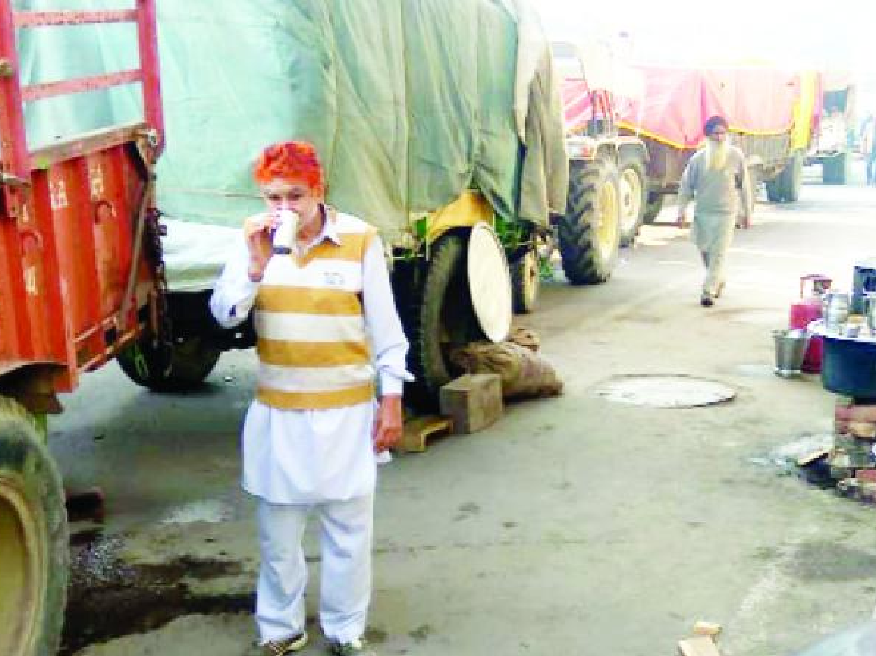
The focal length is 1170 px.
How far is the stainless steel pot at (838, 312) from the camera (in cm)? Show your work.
Endpoints: (837, 290), (834, 330)
Physical size ≈ 21.1 cm
Size in the image = √((837 - 834)² + (330 - 290)²) = 40 px
Distance = focal length · physical size / size in the image = 1170 · 21.1 / 40 = 617.2 cm
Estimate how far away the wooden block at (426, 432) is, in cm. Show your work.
Endpoints: (393, 450), (452, 422)
Physical size ≈ 37.7 cm
Size in the image = √((452 - 393)² + (450 - 422)²) = 65 px
Distance = focal length · physical size / size in the image = 1170 · 37.7 / 65 = 678.6 cm
